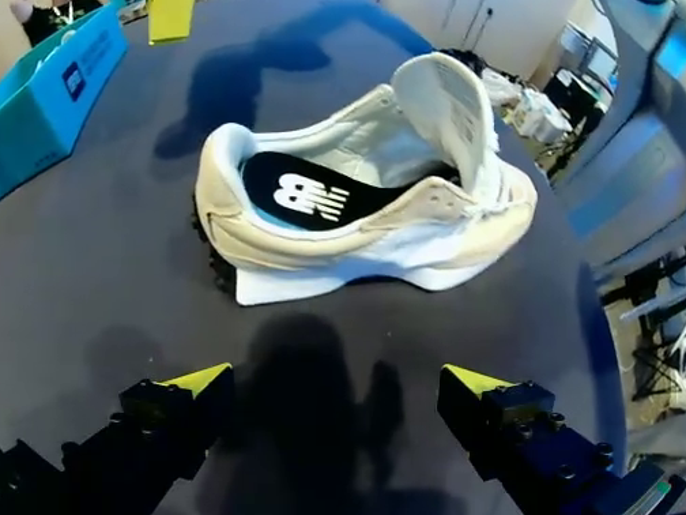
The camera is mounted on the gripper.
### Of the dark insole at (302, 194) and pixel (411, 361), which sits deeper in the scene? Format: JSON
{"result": "pixel (411, 361)"}

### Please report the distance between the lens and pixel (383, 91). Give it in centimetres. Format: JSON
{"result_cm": 14.8}

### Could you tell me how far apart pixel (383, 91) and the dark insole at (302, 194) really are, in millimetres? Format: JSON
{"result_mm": 78}

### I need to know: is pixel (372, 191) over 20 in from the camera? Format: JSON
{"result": false}

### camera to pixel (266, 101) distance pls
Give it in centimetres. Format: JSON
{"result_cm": 30.6}

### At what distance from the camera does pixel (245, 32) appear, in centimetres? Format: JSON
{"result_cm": 39.9}

